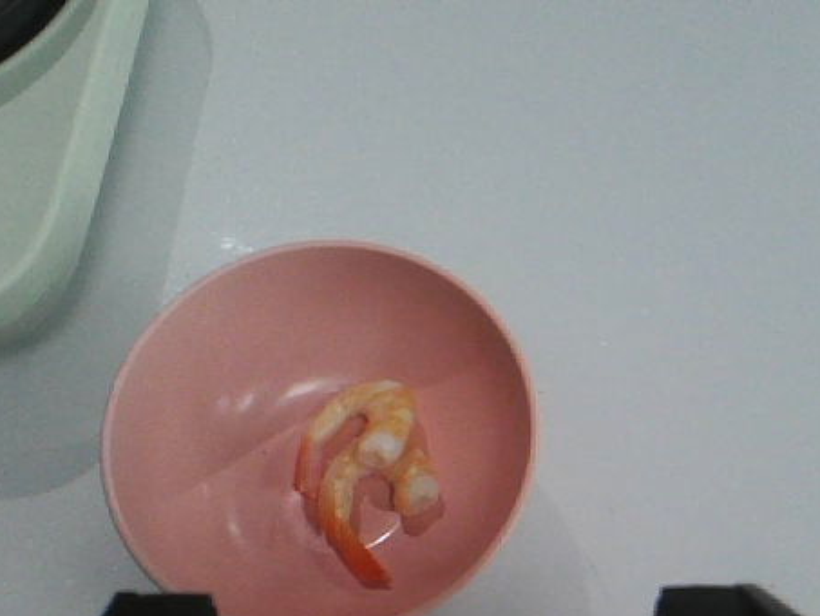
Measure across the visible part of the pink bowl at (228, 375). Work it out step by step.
True size ~ 13.4 cm
Edges: (143, 333), (497, 546)
Size in pixels = sqrt((497 - 143)**2 + (546 - 333)**2) = 413 px
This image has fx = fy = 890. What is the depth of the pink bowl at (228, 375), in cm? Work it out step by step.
Depth = focal length * true size / size in pixels = 890 * 13.4 / 413 = 28.9 cm
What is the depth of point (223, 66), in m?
0.428
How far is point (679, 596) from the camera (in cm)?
10.4
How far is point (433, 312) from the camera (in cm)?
31.5
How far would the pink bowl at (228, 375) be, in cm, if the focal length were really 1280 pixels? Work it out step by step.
Depth = focal length * true size / size in pixels = 1280 * 13.4 / 413 = 41.5 cm
